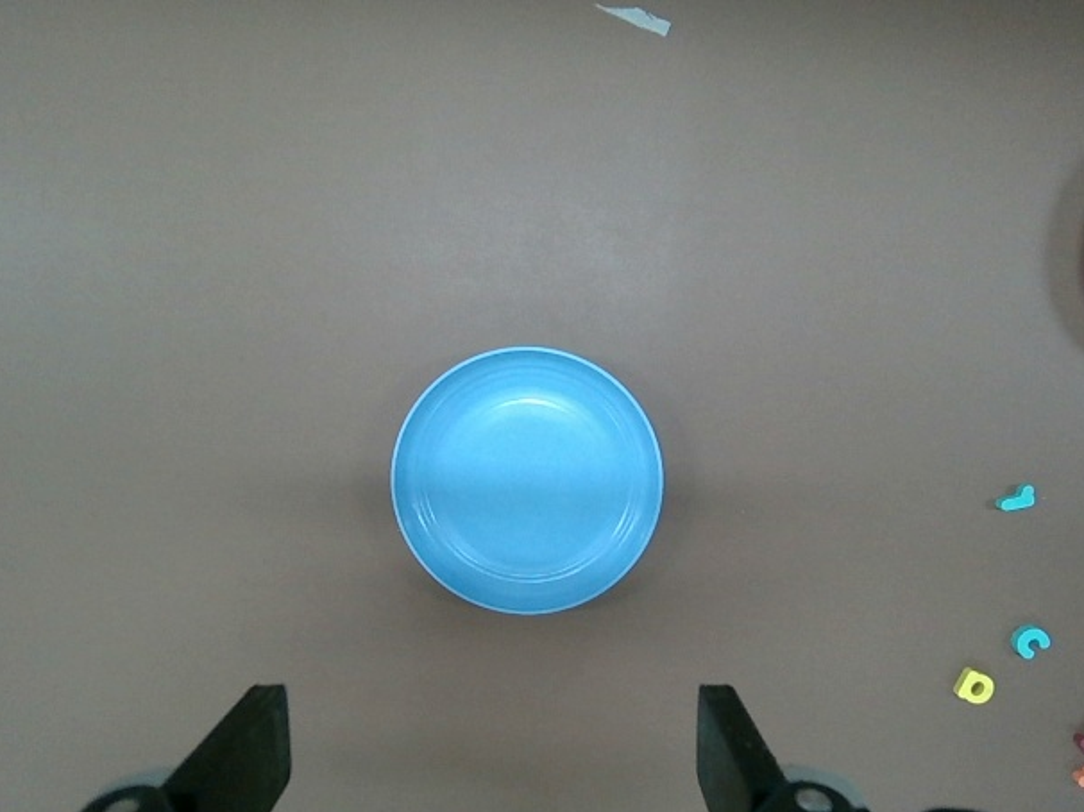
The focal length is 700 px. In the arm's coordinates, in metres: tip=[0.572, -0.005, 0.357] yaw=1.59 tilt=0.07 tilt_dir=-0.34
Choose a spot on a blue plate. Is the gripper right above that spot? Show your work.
Blue plate: at (528, 480)
Going straight down, the gripper lands at: (536, 448)
Offset right in the picture ≈ -0.006 m
Offset up in the picture ≈ -0.024 m
Picture right, in the arm's axes = (cos(yaw), sin(yaw)) = (cos(1.59), sin(1.59)) = (-0.019, 1.000)
Picture up, in the arm's axes = (-sin(yaw), cos(yaw)) = (-1.000, -0.019)
Move = offset right * picture right + offset up * picture up = -0.006 * (-0.019, 1.000) + (-0.024) * (-1.000, -0.019) = (0.024, -0.006) m
Goal = tip + move = (0.572, -0.005) + (0.024, -0.006) = (0.596, -0.011) m
Distance to move = sqrt(0.024^2 + (-0.006)^2) = 0.025 m
Lined up (within 0.02 m)? 0.025 >= 0.02, so no
